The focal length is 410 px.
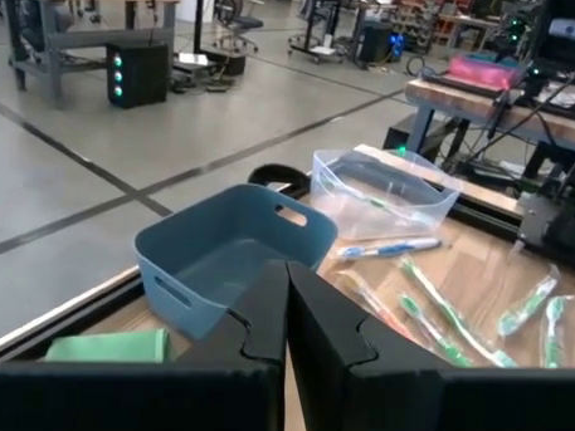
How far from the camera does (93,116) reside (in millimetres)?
3091

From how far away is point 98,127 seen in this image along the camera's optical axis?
2.918 m

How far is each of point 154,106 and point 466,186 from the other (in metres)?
3.181

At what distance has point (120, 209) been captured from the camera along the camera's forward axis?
205.5cm

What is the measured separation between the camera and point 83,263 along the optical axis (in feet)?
5.441

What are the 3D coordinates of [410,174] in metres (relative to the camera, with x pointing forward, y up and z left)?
(0.746, 0.073, -0.215)

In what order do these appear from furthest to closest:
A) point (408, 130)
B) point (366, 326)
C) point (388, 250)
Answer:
point (408, 130) > point (388, 250) > point (366, 326)

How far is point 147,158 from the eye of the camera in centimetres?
261.0

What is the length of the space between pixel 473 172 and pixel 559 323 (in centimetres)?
227.4

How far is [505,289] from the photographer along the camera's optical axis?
560 mm

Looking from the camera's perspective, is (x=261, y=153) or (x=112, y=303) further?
(x=261, y=153)

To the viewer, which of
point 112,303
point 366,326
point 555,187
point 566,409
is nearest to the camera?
point 566,409

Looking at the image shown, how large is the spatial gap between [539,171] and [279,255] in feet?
8.999

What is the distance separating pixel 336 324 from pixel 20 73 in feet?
14.172

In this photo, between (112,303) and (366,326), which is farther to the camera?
(112,303)

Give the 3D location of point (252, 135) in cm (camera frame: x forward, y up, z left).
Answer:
(328.3, 64.9, 29.1)

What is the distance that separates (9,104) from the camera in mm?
2994

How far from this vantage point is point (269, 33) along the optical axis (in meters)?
6.420

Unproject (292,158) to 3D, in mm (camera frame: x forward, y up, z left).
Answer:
(2983, 411, -29)

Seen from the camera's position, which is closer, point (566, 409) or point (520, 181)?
point (566, 409)

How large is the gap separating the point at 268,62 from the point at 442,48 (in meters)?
2.399

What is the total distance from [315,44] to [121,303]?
20.268 ft

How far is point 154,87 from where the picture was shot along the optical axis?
138.16 inches
